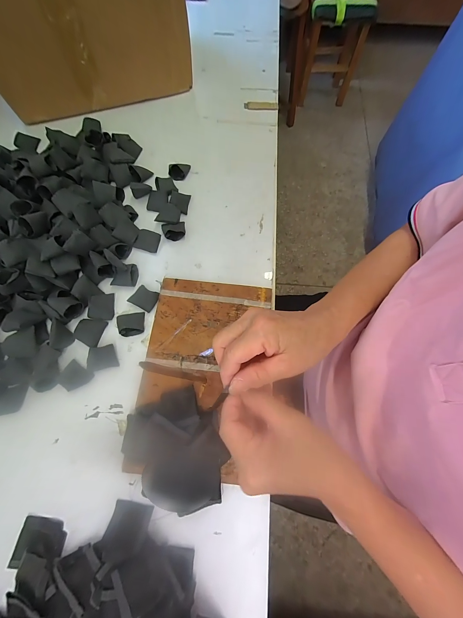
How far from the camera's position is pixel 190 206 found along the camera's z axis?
46.0cm

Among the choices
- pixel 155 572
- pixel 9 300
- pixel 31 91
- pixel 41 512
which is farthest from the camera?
pixel 31 91

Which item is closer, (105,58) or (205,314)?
(205,314)

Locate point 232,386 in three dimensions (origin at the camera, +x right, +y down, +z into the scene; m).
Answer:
(0.000, 0.067, 0.210)

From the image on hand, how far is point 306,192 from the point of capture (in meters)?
1.378

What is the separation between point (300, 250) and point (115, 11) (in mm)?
1062

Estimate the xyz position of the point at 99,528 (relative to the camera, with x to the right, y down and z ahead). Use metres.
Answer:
(-0.162, 0.268, 0.297)

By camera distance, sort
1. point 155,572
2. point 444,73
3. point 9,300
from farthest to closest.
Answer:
1. point 444,73
2. point 9,300
3. point 155,572

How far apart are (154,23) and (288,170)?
109.3 cm

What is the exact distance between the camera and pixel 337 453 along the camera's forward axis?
0.609 feet

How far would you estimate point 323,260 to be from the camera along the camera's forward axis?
4.178 feet

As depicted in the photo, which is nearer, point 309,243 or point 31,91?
point 31,91

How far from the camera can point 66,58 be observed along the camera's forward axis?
1.454ft

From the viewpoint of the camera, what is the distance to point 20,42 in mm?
413

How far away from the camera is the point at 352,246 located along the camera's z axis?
4.254ft

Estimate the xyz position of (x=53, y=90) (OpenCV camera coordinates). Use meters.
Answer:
(-0.353, -0.433, 0.481)

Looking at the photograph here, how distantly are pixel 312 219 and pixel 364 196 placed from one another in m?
0.358

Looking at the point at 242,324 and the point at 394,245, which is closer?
the point at 242,324

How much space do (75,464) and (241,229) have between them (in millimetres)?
431

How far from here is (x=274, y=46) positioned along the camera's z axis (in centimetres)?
60.6

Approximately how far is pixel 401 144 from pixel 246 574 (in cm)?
164.8

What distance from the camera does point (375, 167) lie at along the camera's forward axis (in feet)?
4.538

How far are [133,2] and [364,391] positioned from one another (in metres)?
0.713
